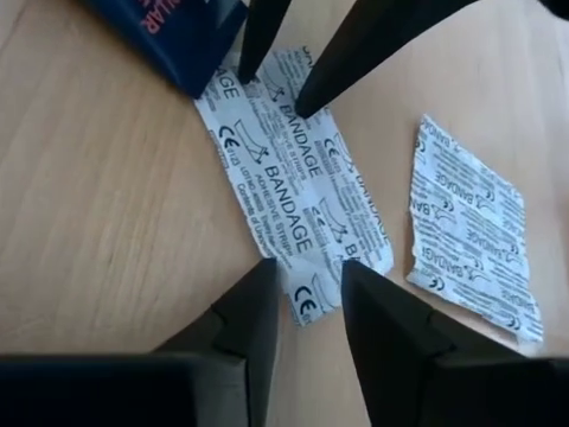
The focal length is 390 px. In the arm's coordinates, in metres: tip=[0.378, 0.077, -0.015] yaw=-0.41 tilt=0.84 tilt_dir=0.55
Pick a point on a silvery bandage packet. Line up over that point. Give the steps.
Silvery bandage packet: at (292, 189)
Spot straight below the gripper: (297, 279)
Gap right in the picture ≈ -0.002 m
Gap up in the picture ≈ 0.029 m
Picture right, in the arm's axes = (cos(yaw), sin(yaw)) = (cos(-0.41), sin(-0.41)) = (0.917, -0.399)
Picture up, in the arm's axes = (-sin(yaw), cos(yaw)) = (0.399, 0.917)
Move = gap right × picture right + gap up × picture up = -0.002 × (0.917, -0.399) + 0.029 × (0.399, 0.917) = (0.010, 0.027) m
Target = tip + move = (0.378, 0.077) + (0.010, 0.027) = (0.388, 0.104) m
Distance to move = √(0.010² + 0.027²) = 0.029 m
Lined up already (within 0.02 m)? 0.029 ≥ 0.02, so no
